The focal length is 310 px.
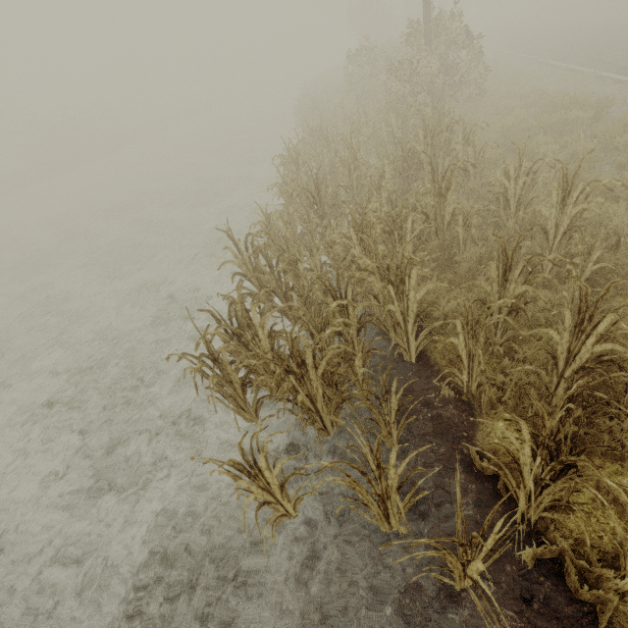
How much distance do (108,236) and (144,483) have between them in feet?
40.9

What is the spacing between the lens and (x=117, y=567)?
3.56 metres

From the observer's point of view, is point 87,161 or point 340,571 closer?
point 340,571

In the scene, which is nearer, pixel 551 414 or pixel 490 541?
pixel 490 541

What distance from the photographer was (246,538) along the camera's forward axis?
11.2 ft

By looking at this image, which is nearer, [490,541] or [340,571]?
[490,541]

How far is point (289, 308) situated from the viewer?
5617 millimetres

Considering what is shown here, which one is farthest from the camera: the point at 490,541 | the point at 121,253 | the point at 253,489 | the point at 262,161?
the point at 262,161

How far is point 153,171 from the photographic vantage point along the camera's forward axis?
78.6 feet

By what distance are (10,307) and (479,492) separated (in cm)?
1351

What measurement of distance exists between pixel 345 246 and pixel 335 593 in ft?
14.8

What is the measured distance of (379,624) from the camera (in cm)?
265

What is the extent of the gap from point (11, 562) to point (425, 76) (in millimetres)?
15347

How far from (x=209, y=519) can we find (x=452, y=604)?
2611 mm

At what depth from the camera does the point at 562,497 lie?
9.65ft

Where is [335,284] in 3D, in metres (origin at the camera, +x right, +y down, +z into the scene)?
(0.44, -0.63, 6.60)

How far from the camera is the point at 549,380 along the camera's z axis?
332cm

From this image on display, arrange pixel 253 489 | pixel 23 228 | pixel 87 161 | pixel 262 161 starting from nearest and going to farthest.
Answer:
1. pixel 253 489
2. pixel 262 161
3. pixel 23 228
4. pixel 87 161

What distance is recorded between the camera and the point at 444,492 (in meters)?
3.24

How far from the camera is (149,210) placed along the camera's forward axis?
49.3 feet
